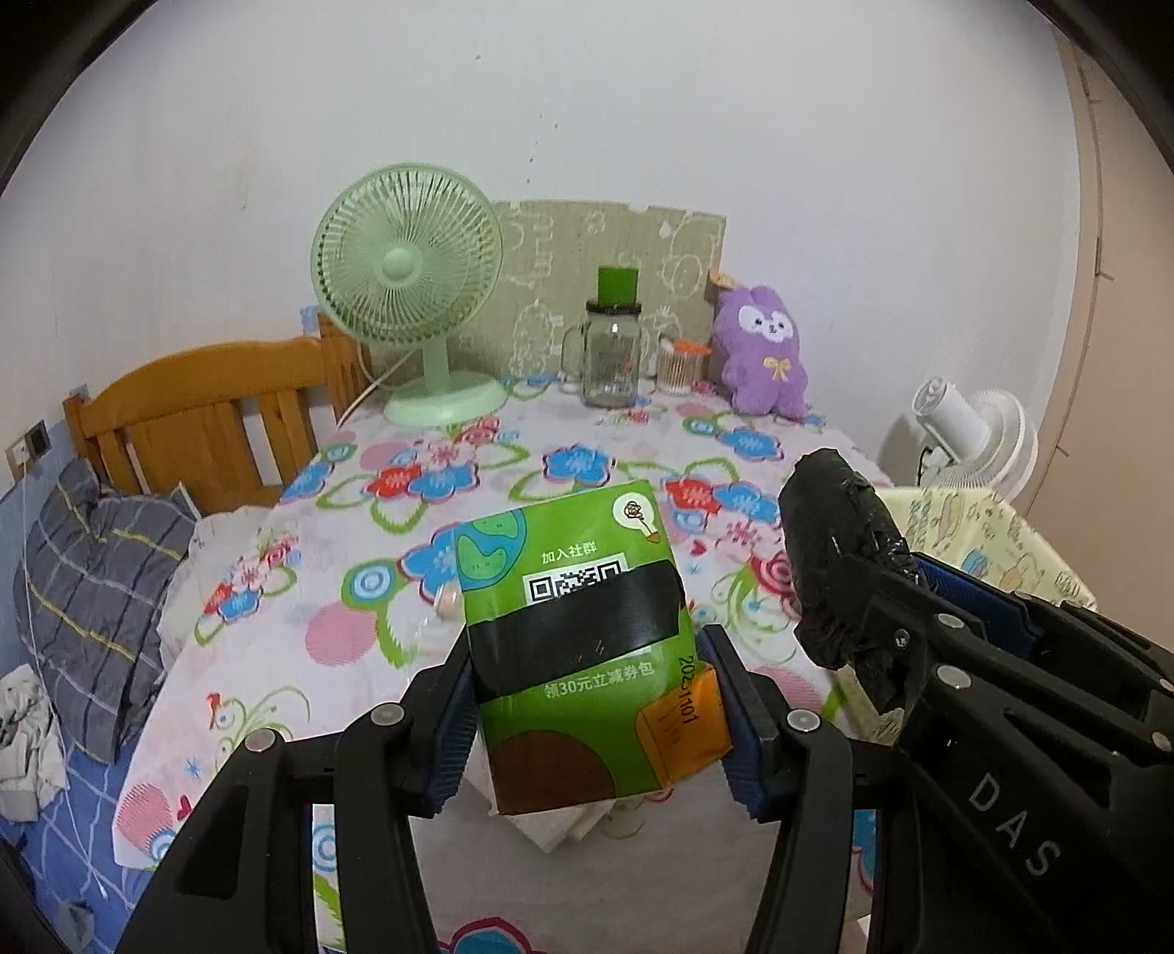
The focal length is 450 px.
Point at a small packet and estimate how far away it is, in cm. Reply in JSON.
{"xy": [596, 697], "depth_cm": 8.7}
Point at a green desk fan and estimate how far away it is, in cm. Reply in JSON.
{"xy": [409, 246], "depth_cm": 37.3}
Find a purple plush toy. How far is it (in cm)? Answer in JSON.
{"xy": [756, 332], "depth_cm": 58.4}
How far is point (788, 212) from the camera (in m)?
0.56
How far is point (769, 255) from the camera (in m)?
0.61
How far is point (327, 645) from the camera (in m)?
0.26
